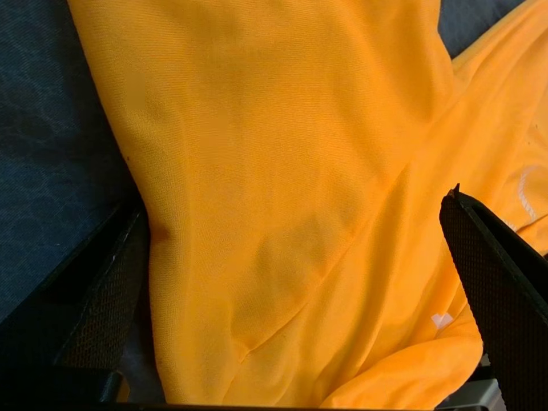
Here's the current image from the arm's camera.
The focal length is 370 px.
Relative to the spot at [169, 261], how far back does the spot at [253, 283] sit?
0.036 m
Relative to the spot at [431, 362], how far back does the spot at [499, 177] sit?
0.041 m
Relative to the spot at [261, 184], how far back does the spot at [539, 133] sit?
0.165 m
